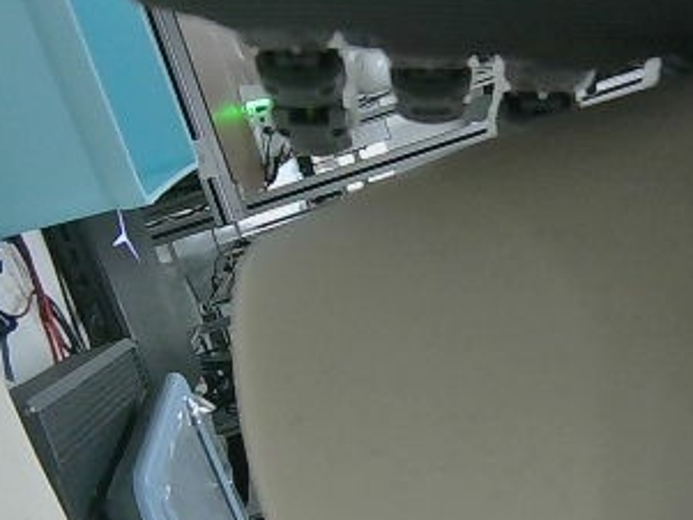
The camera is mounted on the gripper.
**Question:** What's the z-distance of the spot at pixel 252,320 from the camera? Answer in a sentence.
**Answer:** The spot at pixel 252,320 is at a depth of 11.6 centimetres.

**Question:** Estimate the true distance between the cup located at 473,401 and the spot at pixel 95,447. Answer in a sentence.
**Answer:** The real-world distance between the cup located at 473,401 and the spot at pixel 95,447 is approximately 58.2 centimetres.

**Question:** What is the Euclidean distance between the spot at pixel 252,320 and the spot at pixel 302,286? Answer in a sentence.
**Answer:** distance from the spot at pixel 252,320 to the spot at pixel 302,286 is roughly 0.7 centimetres

